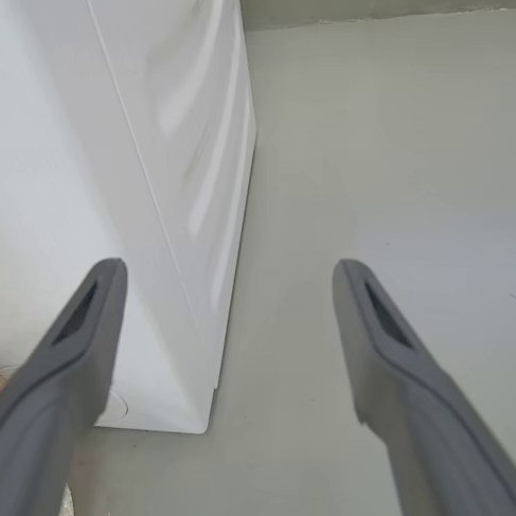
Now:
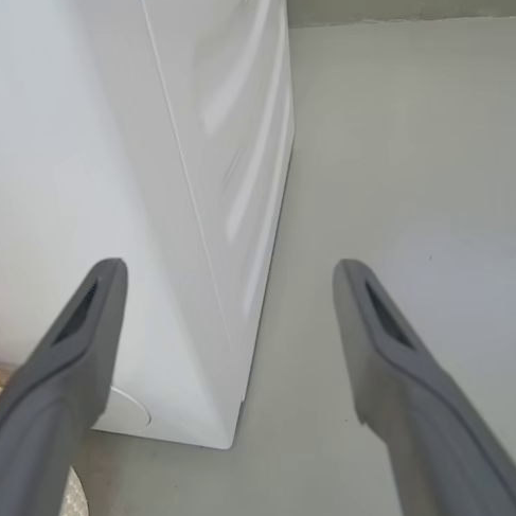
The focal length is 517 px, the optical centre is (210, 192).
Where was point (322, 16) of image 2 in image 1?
[278, 19]
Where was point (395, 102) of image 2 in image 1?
[353, 98]
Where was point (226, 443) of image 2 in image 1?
[200, 428]
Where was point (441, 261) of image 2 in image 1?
[398, 246]
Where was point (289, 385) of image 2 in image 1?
[260, 370]
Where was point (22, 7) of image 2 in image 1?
out of view
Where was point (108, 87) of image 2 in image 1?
[64, 95]
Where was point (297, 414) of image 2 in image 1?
[268, 397]
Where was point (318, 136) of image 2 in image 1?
[280, 134]
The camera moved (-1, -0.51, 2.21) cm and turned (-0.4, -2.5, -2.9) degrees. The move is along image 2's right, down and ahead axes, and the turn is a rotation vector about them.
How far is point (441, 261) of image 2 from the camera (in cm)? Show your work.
Same point in image 1: (398, 246)
Lens distortion: small
With the camera's turn undone = (398, 246) rotated by (0.4, 2.5, 2.9) degrees = (421, 253)
Shift in x = 421 - 441 = -20 px
Pixels from centre = 421 - 210 = 211 px
Depth = (focal length · move right - pixels from centre · move ahead) / shift = (517 · (-1) - 211 · 2.21) / (-20) = (-517 - 466.31) / (-20) = -983.31 / (-20) = 49.2 cm
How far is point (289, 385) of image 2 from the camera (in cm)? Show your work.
Same point in image 1: (260, 370)
Lens distortion: small
With the camera's turn undone = (260, 370) rotated by (0.4, 2.5, 2.9) degrees = (274, 370)
Shift in x = 274 - 289 = -15 px
Pixels from centre = 274 - 210 = 64 px
Depth = (focal length · move right - pixels from centre · move ahead) / shift = (517 · (-1) - 64 · 2.21) / (-15) = (-517 - 141.44) / (-15) = -658.44 / (-15) = 43.9 cm
